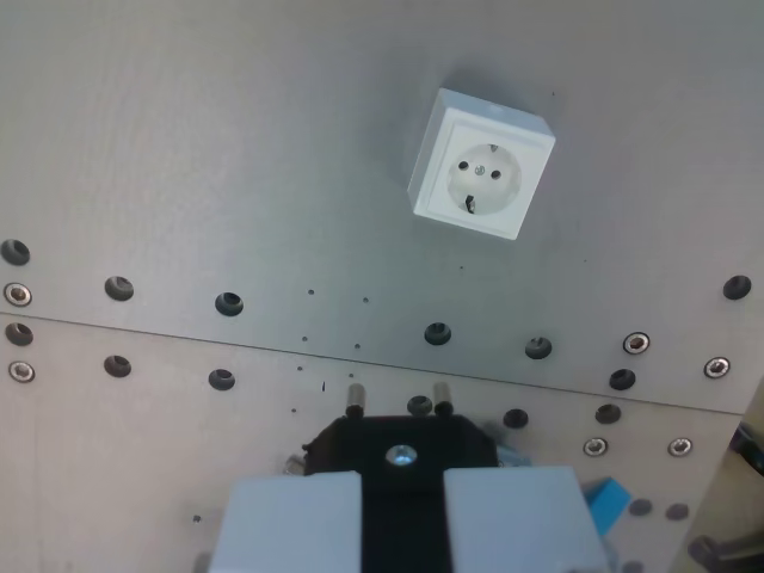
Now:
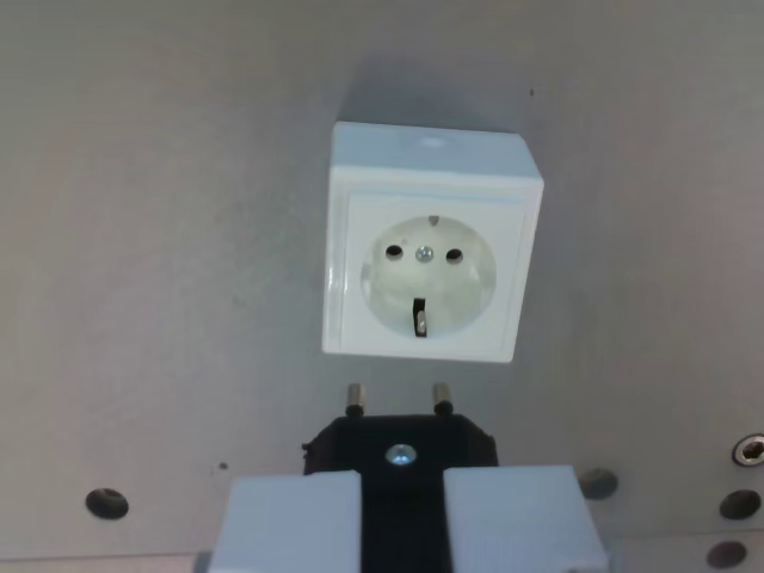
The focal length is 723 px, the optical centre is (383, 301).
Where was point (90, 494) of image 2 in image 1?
[220, 296]
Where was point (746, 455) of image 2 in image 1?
[632, 346]
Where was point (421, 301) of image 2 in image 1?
[471, 197]
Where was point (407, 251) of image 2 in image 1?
[471, 166]
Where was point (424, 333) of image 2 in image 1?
[472, 211]
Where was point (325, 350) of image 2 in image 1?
[415, 212]
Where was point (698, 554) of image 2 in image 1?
[591, 411]
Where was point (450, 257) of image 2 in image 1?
[493, 175]
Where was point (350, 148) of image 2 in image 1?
[454, 100]
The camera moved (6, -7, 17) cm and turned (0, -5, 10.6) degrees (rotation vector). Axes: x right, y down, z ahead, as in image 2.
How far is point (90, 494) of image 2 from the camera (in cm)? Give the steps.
Match in image 1: (220, 296)
Lens distortion: small
With the camera's turn undone = (220, 296) rotated by (0, 5, -10.6) degrees = (287, 320)
Shift in x = 287 - 90 = 197 px
Pixels from centre = 287 - 383 = -96 px
Depth = (focal length × move right - pixels from centre × move ahead) / shift = (723 × 6 - (-96) × 17) / 197 = (4338 - (-1632)) / 197 = 5970 / 197 = 30.3 cm
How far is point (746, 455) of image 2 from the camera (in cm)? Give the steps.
Match in image 1: (632, 346)
Lens distortion: small
With the camera's turn undone = (632, 346) rotated by (0, 5, -10.6) degrees = (709, 293)
Shift in y = 293 - 455 = -162 px
Pixels from centre = 293 - 301 = -8 px
Depth = (focal length × move down - pixels from centre × move ahead) / shift = (723 × (-7) - (-8) × 17) / (-162) = (-5061 - (-136)) / (-162) = -4925 / (-162) = 30.4 cm
